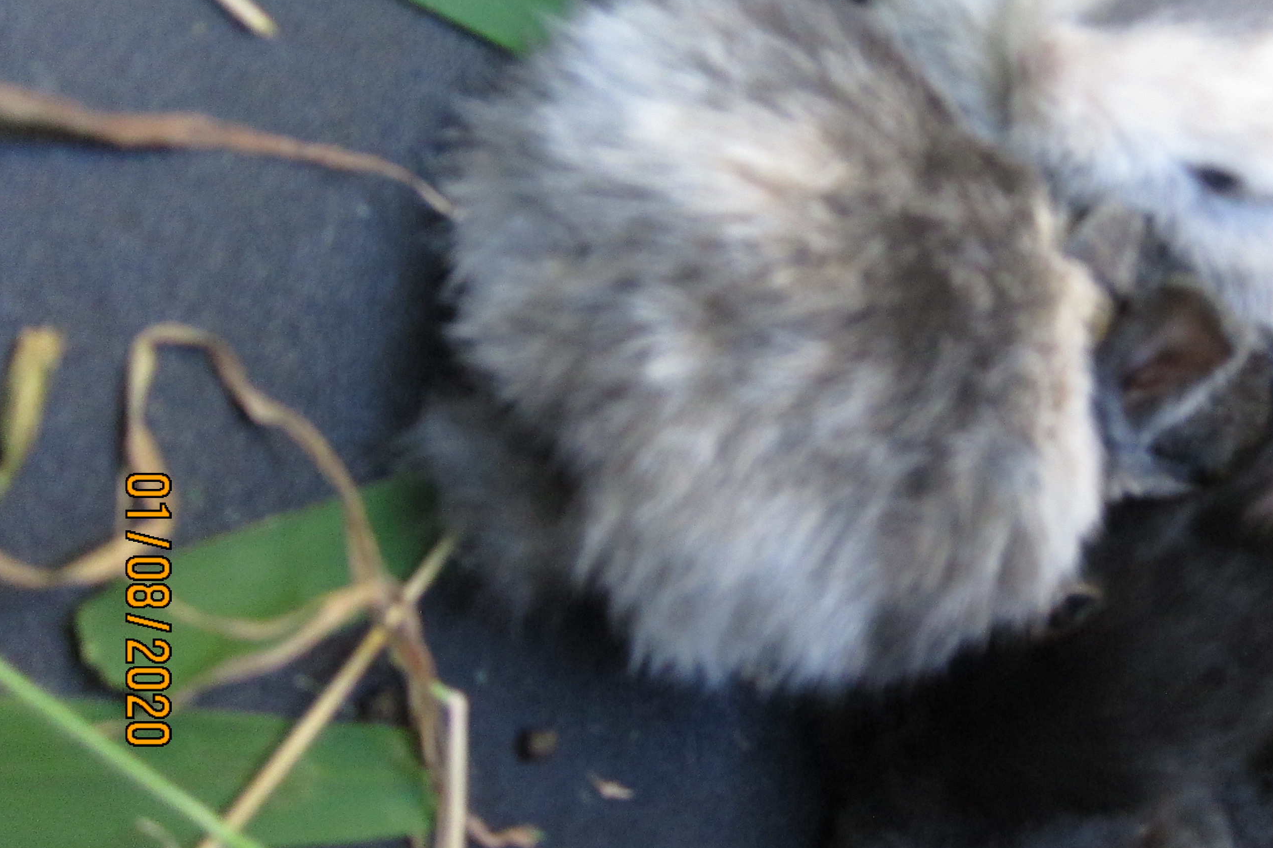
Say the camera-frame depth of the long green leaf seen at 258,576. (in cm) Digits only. 27.2
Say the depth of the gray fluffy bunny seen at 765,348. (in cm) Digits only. 24.5
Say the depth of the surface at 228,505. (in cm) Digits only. 27.8
